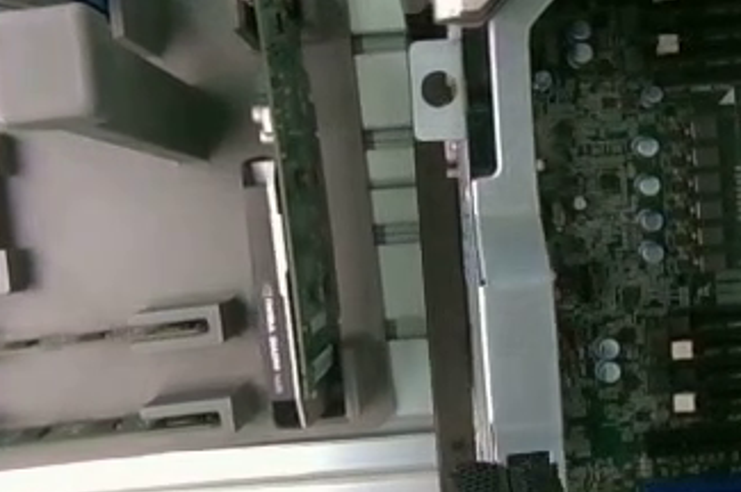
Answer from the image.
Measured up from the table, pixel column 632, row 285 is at 1.9 centimeters.
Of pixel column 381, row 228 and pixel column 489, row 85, pixel column 381, row 228 is lower.
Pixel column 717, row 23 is 2.3 centimeters above the table.
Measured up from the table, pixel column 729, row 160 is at 1.9 centimeters.
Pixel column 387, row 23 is 0.0 centimeters above the table.
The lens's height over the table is 37.3 centimeters.
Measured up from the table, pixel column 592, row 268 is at 2.4 centimeters.
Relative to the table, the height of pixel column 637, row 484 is 1.8 centimeters.
